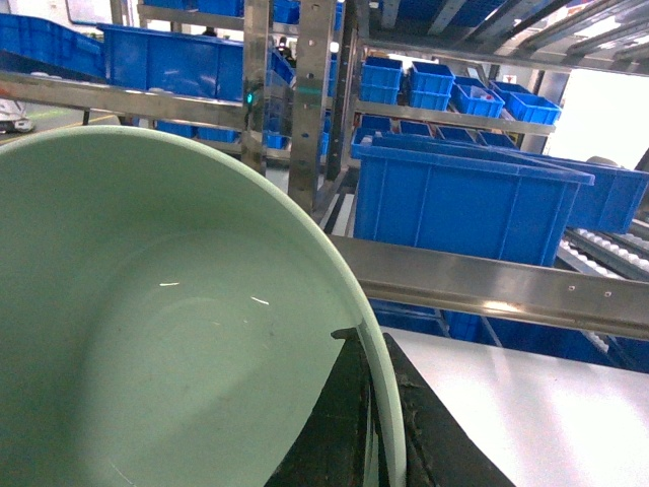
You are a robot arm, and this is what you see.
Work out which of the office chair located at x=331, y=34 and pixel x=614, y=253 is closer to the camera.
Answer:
office chair not found
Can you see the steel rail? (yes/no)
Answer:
yes
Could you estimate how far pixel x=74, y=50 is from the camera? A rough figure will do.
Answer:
44 in
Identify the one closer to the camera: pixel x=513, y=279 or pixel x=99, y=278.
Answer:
pixel x=99, y=278
